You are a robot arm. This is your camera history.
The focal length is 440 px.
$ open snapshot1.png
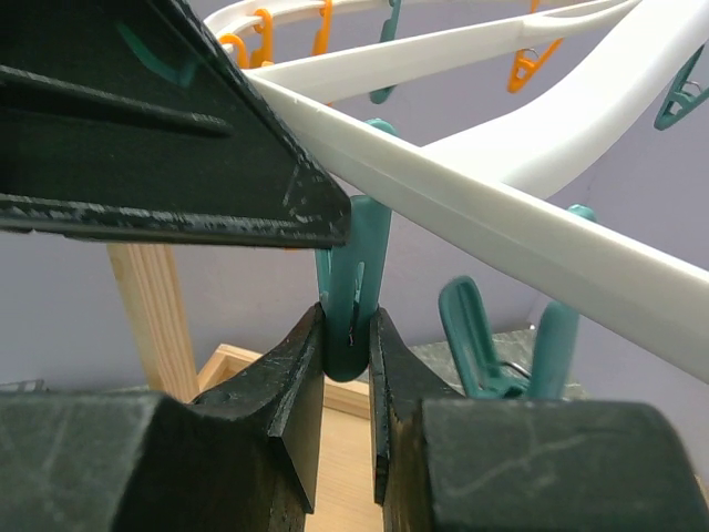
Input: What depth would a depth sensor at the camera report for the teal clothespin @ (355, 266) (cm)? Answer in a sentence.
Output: The estimated depth of the teal clothespin @ (355, 266) from the camera is 11.9 cm.
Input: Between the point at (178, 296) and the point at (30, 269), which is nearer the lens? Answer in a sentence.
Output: Checking the point at (30, 269) against the point at (178, 296), the one with less depth is the point at (178, 296).
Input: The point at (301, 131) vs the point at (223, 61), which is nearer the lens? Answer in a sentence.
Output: Of the point at (301, 131) and the point at (223, 61), the camera is closer to the point at (223, 61).
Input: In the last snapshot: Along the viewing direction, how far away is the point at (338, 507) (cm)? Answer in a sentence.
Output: The point at (338, 507) has a depth from the camera of 10.3 cm.
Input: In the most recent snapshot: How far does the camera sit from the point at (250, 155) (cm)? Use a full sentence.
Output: The distance between the camera and the point at (250, 155) comes out to 9.6 cm.
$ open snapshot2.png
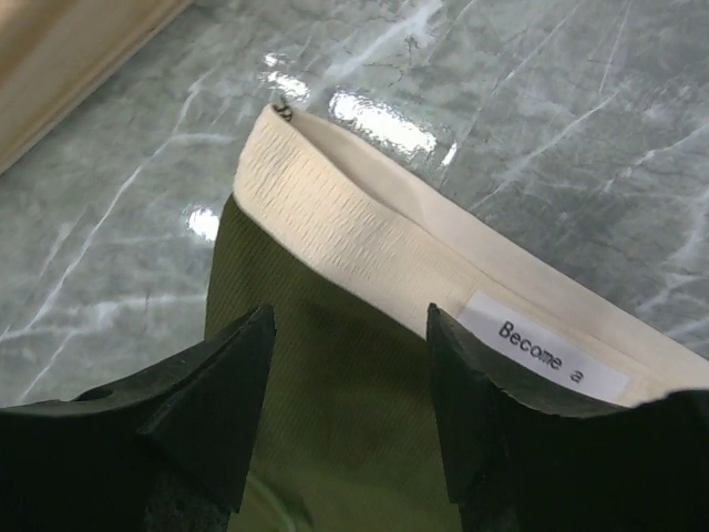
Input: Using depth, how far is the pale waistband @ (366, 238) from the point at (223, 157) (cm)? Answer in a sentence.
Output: The straight-line distance between the pale waistband @ (366, 238) and the point at (223, 157) is 7.5 cm.
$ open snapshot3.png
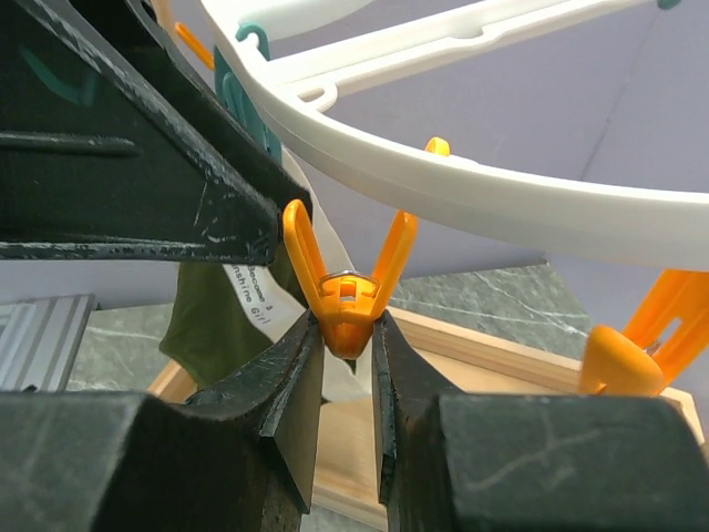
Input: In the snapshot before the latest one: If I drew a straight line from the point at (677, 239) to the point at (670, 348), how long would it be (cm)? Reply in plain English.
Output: Straight-line distance, the point at (677, 239) to the point at (670, 348): 4.1 cm.
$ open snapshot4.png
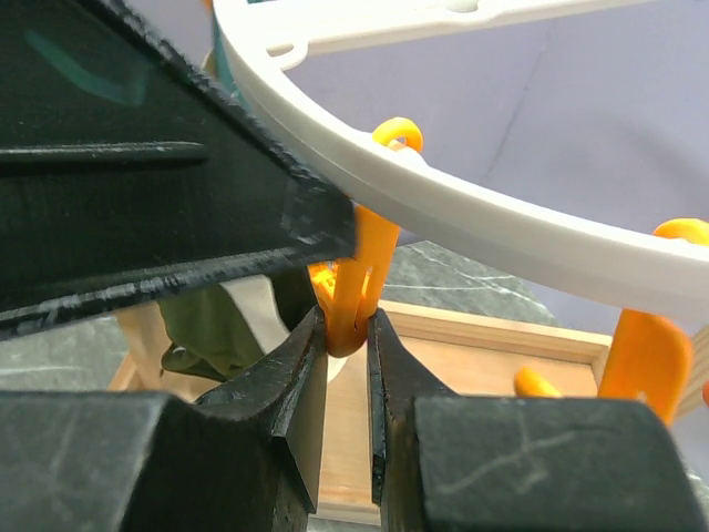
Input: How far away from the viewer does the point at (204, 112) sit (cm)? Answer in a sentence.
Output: The camera sees the point at (204, 112) at a depth of 7.8 cm.
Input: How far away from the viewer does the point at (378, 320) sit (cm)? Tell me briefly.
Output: The point at (378, 320) sits 12.7 cm from the camera.
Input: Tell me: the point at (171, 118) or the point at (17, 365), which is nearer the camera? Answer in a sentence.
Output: Of the point at (171, 118) and the point at (17, 365), the camera is closer to the point at (171, 118).
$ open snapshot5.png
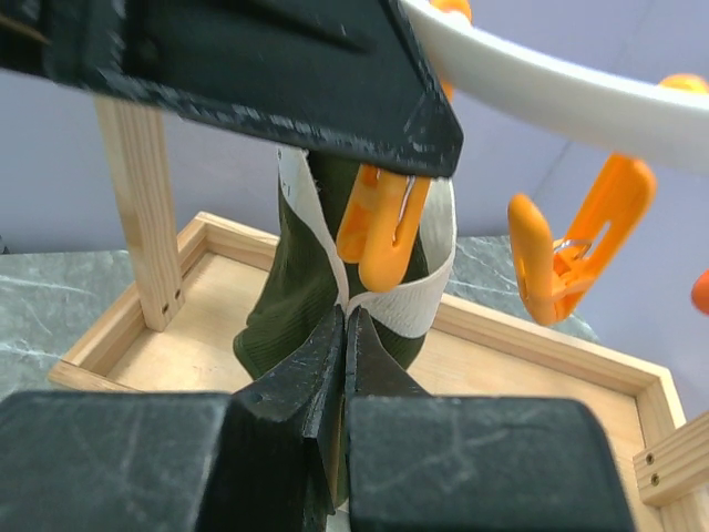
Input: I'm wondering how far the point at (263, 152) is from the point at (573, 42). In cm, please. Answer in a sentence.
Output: Measured in 3D, the distance from the point at (573, 42) to the point at (263, 152) is 39.0 cm.
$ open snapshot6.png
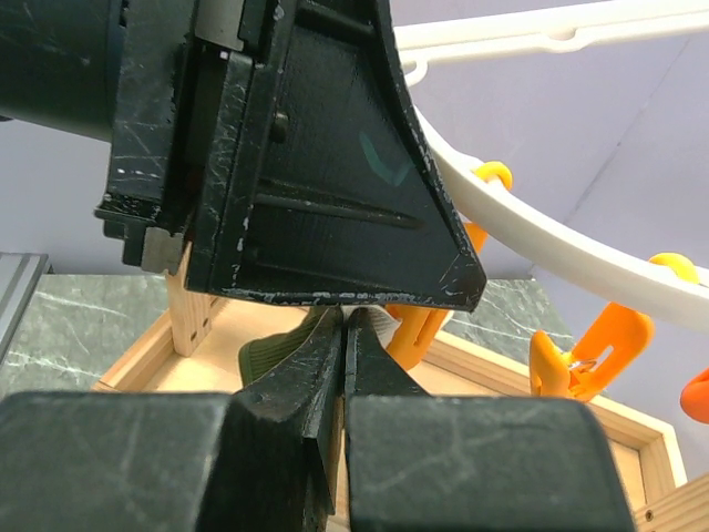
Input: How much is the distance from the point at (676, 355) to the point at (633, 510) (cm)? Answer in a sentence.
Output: The 3D distance between the point at (676, 355) and the point at (633, 510) comes to 17.8 cm.
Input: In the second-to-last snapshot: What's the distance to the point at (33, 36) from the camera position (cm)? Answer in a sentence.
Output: Measured from the camera, the point at (33, 36) is 6.6 cm away.
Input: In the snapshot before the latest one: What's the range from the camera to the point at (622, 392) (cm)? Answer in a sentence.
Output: Seen from the camera, the point at (622, 392) lies at a depth of 50.6 cm.
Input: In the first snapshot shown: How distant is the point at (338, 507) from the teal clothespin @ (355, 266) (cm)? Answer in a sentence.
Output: The actual distance between the teal clothespin @ (355, 266) and the point at (338, 507) is close to 5.9 cm.
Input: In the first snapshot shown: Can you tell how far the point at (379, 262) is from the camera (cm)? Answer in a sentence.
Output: In camera coordinates, the point at (379, 262) has a depth of 11.9 cm.
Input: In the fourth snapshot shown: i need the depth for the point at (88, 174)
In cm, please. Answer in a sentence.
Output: The range from the camera to the point at (88, 174) is 6.9 cm.
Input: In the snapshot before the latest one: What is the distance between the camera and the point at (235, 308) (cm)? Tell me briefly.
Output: The depth of the point at (235, 308) is 48.2 cm.
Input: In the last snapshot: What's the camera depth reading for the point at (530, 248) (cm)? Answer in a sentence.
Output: Measured from the camera, the point at (530, 248) is 11.9 cm away.
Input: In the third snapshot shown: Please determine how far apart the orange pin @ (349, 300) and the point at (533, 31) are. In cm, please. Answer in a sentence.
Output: The distance of the orange pin @ (349, 300) from the point at (533, 31) is about 11.2 cm.
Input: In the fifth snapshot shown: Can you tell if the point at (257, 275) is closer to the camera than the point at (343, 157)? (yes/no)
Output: No.
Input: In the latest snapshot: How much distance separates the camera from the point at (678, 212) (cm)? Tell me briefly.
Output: The point at (678, 212) sits 50.9 cm from the camera.
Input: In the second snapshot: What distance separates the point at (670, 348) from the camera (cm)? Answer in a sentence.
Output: The estimated depth of the point at (670, 348) from the camera is 16.1 cm.
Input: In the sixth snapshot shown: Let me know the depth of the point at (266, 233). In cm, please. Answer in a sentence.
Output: The picture puts the point at (266, 233) at a depth of 10.4 cm.
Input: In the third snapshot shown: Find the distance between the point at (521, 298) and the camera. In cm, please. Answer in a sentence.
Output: The point at (521, 298) has a depth from the camera of 66.3 cm.
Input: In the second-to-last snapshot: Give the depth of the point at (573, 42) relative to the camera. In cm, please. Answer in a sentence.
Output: From where the picture was taken, the point at (573, 42) is about 51.2 cm away.
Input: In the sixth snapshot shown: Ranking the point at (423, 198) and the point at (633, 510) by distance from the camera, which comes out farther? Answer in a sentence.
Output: Ranking the point at (423, 198) and the point at (633, 510) by depth, the farther comes out as the point at (633, 510).
